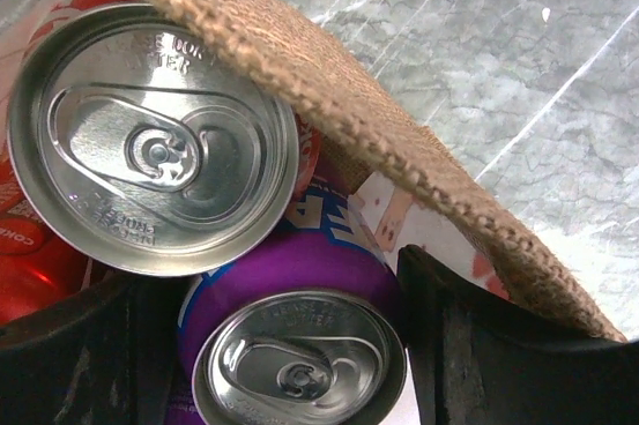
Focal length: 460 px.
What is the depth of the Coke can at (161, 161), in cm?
8.4
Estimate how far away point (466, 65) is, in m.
0.20
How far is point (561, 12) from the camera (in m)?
0.20
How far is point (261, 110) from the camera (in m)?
0.09
